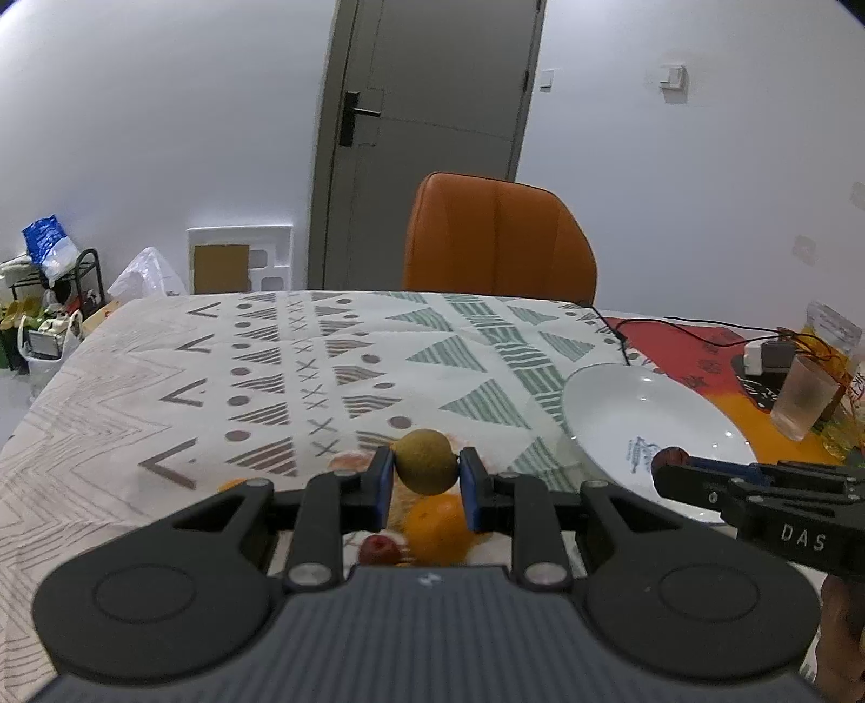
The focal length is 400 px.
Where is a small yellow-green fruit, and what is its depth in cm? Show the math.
Pixel: (427, 469)
Edges: (419, 429), (432, 495)
Size in the image = √((432 − 419)² + (495 − 429)²) = 67 px
Actual size ≈ 2.5 cm
Depth = focal length × actual size / size in the image = 400 × 2.5 / 67 = 14.9 cm
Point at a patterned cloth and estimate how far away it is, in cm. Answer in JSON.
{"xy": [184, 396], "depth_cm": 29.1}
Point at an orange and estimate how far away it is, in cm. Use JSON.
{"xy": [437, 533], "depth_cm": 19.9}
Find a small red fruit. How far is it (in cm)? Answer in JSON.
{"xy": [379, 550], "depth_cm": 19.6}
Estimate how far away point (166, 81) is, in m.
1.036
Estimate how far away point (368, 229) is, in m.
1.644
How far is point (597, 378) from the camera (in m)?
0.360
